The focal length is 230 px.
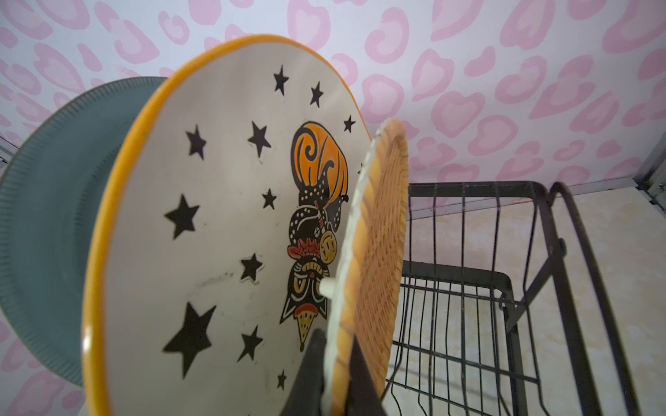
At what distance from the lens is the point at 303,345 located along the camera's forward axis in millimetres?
146

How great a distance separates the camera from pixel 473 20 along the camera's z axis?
0.933 feet

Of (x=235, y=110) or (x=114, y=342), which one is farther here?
(x=235, y=110)

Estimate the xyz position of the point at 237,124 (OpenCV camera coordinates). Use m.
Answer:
(-0.041, -0.035, 0.103)

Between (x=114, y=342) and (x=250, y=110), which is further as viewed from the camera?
(x=250, y=110)

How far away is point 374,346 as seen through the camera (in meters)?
0.15

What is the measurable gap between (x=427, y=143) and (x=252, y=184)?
0.37 meters

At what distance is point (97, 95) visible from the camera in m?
0.14

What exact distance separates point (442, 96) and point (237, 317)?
0.38 meters

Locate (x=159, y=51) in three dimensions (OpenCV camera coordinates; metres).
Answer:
(-0.261, -0.224, 0.355)

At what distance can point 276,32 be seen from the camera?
1.047 feet

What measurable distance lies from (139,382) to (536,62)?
46.2 cm

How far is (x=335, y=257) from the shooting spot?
0.19 meters

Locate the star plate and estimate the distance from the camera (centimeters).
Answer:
[216, 234], 9.6 centimeters

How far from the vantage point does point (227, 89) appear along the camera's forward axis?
9.2cm

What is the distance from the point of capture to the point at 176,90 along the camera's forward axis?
0.07m

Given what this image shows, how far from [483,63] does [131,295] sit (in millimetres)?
415
